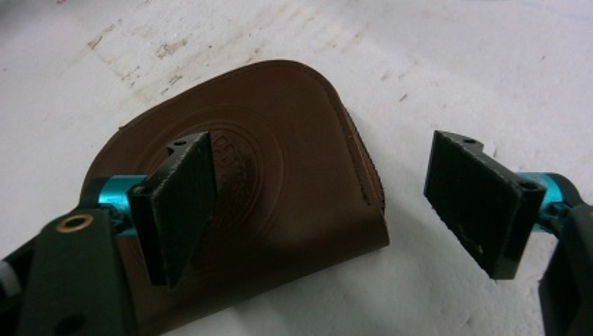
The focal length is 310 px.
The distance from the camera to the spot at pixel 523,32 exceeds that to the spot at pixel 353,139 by 3.4 centimetres.
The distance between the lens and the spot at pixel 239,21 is 18.8 centimetres.
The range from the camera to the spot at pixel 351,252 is 9.4 centimetres.
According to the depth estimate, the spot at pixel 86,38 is 22.7 centimetres from the camera.
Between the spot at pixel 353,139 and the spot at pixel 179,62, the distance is 13.6 centimetres.
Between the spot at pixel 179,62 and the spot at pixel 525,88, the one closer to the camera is the spot at pixel 525,88.
